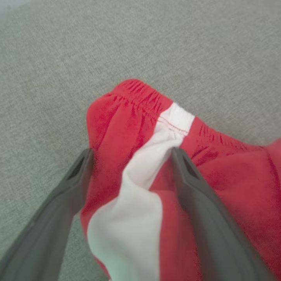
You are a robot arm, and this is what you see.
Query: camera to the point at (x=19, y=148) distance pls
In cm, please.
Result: 12
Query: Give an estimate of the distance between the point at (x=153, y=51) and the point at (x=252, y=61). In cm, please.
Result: 9
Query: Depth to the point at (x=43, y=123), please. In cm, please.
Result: 13
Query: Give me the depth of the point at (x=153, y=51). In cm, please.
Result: 17
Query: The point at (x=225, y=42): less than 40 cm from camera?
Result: yep
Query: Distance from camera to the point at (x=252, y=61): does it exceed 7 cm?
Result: yep
